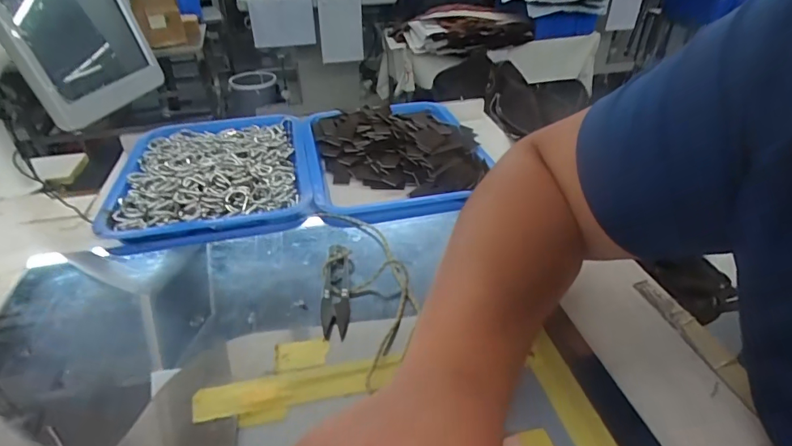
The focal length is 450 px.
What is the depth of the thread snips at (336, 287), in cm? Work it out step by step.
Endpoints: (334, 244), (328, 340)
Actual size ≈ 8.3 cm
Size in pixels = sqrt((334 - 328)^2 + (340 - 244)^2) = 96 px
Depth = focal length * actual size / size in pixels = 450 * 8.3 / 96 = 38.9 cm
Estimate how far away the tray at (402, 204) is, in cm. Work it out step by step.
Endpoints: (309, 180), (494, 161)
Actual size ≈ 24.9 cm
Size in pixels = sqrt((494 - 309)^2 + (180 - 161)^2) = 186 px
Depth = focal length * actual size / size in pixels = 450 * 24.9 / 186 = 60.2 cm
